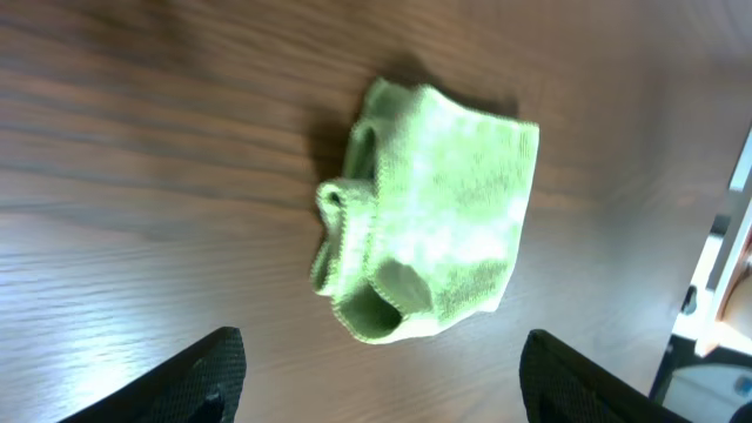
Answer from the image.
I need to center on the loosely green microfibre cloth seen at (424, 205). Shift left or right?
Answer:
right
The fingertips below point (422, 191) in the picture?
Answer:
yes
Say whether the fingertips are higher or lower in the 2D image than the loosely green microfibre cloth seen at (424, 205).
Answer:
lower
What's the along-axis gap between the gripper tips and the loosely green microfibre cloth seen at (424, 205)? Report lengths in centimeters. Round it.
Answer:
11
